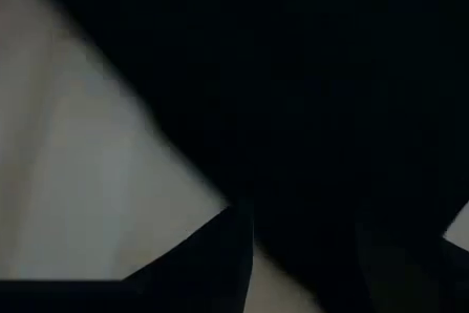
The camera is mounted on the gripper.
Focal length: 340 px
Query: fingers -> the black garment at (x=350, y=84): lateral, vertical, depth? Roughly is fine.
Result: 0.03m right, 0.03m up and 0.07m forward.
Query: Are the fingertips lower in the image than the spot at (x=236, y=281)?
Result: No.
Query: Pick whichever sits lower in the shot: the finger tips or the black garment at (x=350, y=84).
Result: The finger tips.
